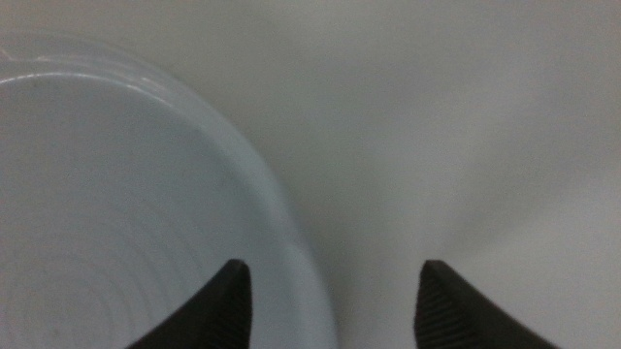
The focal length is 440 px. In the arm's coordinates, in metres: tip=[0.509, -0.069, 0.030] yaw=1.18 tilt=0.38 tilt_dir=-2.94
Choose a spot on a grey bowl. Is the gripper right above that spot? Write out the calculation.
Grey bowl: pixel (115, 213)
Where the gripper would land: (350, 262)
Offset right in the image ≈ -0.086 m
Offset up in the image ≈ 0.014 m
Image right, in the arm's axes = (cos(yaw), sin(yaw)) = (cos(1.18), sin(1.18)) = (0.381, 0.925)
Image up, in the arm's axes = (-sin(yaw), cos(yaw)) = (-0.925, 0.381)
Move = offset right × image right + offset up × image up = -0.086 × (0.381, 0.925) + 0.014 × (-0.925, 0.381) = (-0.046, -0.074) m
Target = tip + move = (0.509, -0.069) + (-0.046, -0.074) = (0.463, -0.143) m
Length of the move = √((-0.046)² + (-0.074)²) = 0.087 m
Lined up (within 0.02 m)? 0.087 ≥ 0.02, so no
